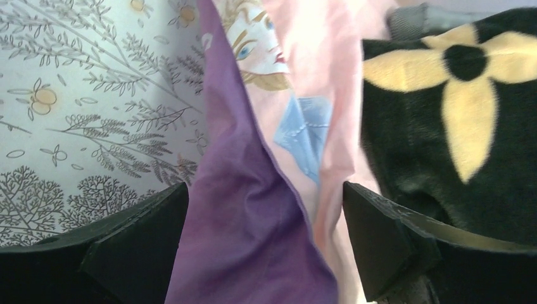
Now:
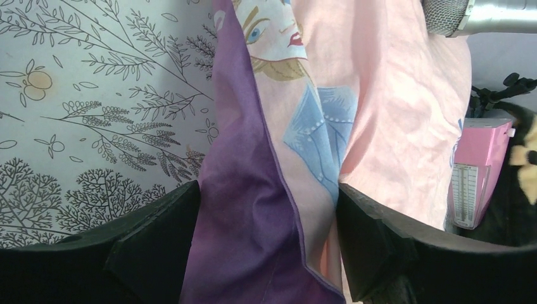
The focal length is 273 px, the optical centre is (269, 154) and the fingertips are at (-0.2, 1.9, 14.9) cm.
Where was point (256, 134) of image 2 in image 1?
[246, 138]
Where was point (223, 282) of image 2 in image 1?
[220, 270]
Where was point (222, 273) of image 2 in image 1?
[218, 263]
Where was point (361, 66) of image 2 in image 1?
[335, 79]
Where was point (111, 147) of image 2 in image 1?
[109, 156]
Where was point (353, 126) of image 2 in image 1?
[329, 130]
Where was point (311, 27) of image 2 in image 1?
[290, 47]
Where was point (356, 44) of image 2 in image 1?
[326, 60]
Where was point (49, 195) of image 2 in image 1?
[52, 199]
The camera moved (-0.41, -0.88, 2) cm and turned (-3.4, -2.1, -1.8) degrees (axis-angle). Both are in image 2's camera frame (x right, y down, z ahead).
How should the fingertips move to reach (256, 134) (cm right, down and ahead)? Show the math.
Same point in image 1: (246, 138)
Lens distortion: small
Without the rotation = (246, 138) rotated by (3.4, 2.1, 1.8) degrees = (257, 121)
Shift in y = 121 - 134 = -13 px
Pixels from centre = 121 - 154 = -33 px
Depth = (focal length × move down - pixels from centre × move ahead) / shift = (273 × (-0.88) - (-33) × 2) / (-13) = (-240.24 - (-66)) / (-13) = -174.24 / (-13) = 13.4 cm
Right of the camera = (x - centre x) × depth / focal length = (256 - 269) × 13.4 / 273 = -0.6 cm
Down from the camera = (y - centre y) × depth / focal length = (134 - 154) × 13.4 / 273 = -1.0 cm
Offset = (right, down, depth) - fingertips = (-0.6, -1.0, 13.4) - (-0.2, 1.9, 14.9) = (-0.4, -2.9, -1.5) cm
Between the fingers? no
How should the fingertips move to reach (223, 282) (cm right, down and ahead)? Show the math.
Same point in image 1: (220, 270)
Lens distortion: small
Without the rotation = (220, 270) rotated by (3.4, 2.1, 1.8) degrees = (228, 249)
Shift in y = 249 - 282 = -33 px
Pixels from centre = 249 - 154 = 95 px
Depth = (focal length × move down - pixels from centre × move ahead) / shift = (273 × (-0.88) - 95 × 2) / (-33) = (-240.24 - 190) / (-33) = -430.24 / (-33) = 13.0 cm
Right of the camera = (x - centre x) × depth / focal length = (223 - 269) × 13.0 / 273 = -2.2 cm
Down from the camera = (y - centre y) × depth / focal length = (282 - 154) × 13.0 / 273 = 6.1 cm
Offset = (right, down, depth) - fingertips = (-2.2, 6.1, 13.0) - (-0.2, 1.9, 14.9) = (-2.0, 4.2, -1.9) cm
Between the fingers? maybe
